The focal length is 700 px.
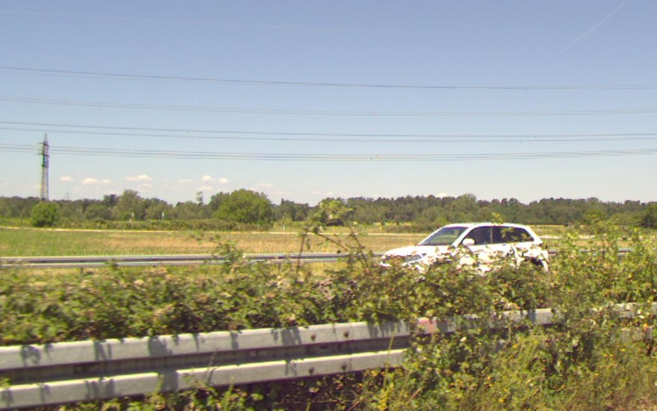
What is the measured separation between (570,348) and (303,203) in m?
2.29

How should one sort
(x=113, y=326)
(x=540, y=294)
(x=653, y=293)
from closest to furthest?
(x=113, y=326) → (x=540, y=294) → (x=653, y=293)

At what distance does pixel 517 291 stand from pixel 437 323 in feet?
2.57

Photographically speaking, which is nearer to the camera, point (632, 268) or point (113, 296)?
point (113, 296)

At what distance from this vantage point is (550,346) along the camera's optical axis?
16.2 feet

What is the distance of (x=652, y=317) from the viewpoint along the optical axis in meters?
5.20

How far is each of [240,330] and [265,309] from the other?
199mm

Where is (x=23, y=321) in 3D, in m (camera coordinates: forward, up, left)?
(3.67, -0.55, 1.51)

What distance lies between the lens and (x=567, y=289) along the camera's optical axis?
5.11 m

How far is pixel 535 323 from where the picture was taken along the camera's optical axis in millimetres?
4809

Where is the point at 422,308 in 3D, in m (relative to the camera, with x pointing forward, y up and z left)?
(4.58, -0.65, -0.63)

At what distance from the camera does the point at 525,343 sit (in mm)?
3892

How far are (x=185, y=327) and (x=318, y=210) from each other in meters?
0.97

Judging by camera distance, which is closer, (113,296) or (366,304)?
(113,296)

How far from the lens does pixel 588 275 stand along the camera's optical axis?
545 centimetres

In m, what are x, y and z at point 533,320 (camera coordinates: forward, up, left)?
(4.96, -0.80, -1.49)

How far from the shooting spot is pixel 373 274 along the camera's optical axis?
504 centimetres

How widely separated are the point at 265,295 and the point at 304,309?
0.42m

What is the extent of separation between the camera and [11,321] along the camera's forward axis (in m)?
3.69

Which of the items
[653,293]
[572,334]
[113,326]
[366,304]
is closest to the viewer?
[113,326]

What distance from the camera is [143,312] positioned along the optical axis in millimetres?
3852

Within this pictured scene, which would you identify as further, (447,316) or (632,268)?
(632,268)

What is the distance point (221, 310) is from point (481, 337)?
5.68ft
